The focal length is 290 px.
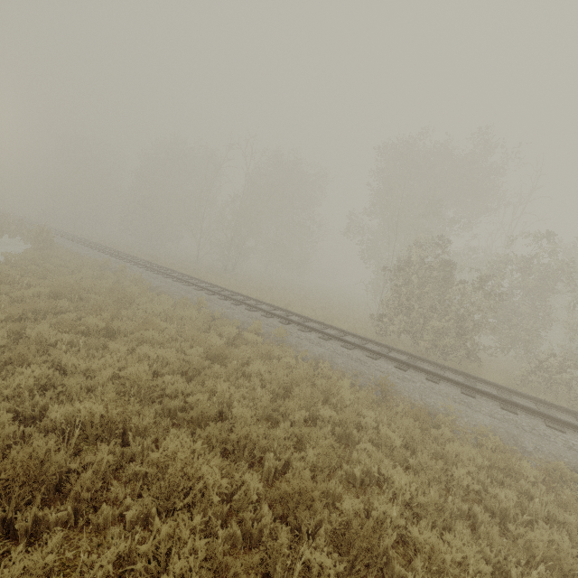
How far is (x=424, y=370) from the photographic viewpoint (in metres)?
9.60

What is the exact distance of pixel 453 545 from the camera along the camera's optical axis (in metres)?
3.41

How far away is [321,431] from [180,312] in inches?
305

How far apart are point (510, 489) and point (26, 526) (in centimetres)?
755

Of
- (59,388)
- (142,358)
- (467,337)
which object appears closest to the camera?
(59,388)

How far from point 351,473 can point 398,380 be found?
15.3 feet

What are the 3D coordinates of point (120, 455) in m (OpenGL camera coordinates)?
(-2.53, -2.50, -4.34)

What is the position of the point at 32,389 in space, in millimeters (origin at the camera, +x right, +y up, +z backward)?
(-4572, -1798, -5160)

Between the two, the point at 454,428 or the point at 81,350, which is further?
the point at 454,428

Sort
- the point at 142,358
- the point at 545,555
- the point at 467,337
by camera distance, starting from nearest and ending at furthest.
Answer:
the point at 545,555, the point at 142,358, the point at 467,337

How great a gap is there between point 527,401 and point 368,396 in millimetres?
6193

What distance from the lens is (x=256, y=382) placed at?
7.05m

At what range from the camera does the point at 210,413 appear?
5066 millimetres

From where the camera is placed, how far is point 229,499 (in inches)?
160

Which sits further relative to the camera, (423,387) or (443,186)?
(443,186)

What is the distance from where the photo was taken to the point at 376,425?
6.41 m

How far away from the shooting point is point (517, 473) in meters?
5.79

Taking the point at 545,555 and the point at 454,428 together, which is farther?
the point at 454,428

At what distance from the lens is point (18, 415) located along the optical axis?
182 inches

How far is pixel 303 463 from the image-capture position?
4648 mm

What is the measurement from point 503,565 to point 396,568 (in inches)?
71.1
